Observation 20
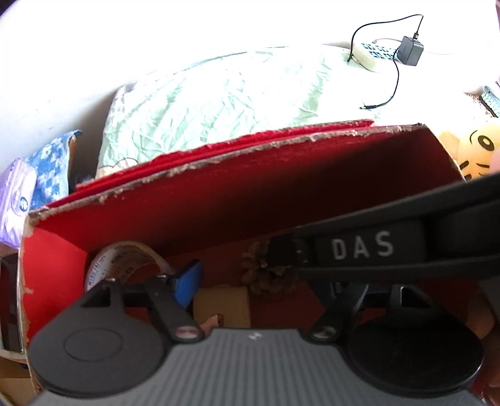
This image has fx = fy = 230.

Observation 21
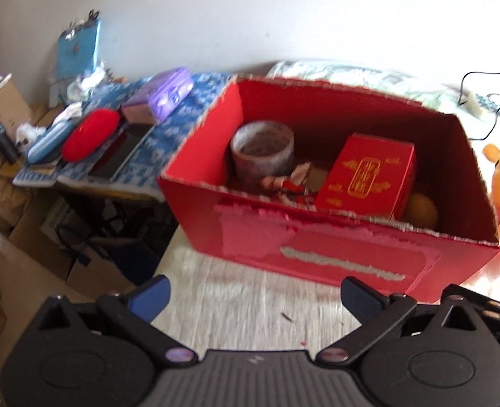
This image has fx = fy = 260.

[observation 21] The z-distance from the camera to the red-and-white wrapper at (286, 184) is 29.6 centimeters.
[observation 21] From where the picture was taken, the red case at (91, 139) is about 46.8 centimeters away.
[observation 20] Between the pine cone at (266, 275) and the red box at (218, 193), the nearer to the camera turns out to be the red box.
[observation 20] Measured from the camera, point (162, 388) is 3.7 centimeters away.
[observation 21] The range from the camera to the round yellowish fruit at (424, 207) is 24.9 centimeters.
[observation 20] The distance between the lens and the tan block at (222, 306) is 16.3 centimeters.
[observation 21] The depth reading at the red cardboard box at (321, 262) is 22.7 centimeters.
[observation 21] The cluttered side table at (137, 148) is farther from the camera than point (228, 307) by 21.4 centimeters.
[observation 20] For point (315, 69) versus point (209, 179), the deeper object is point (315, 69).
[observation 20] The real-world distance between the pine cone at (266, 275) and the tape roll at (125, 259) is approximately 12.6 centimeters.
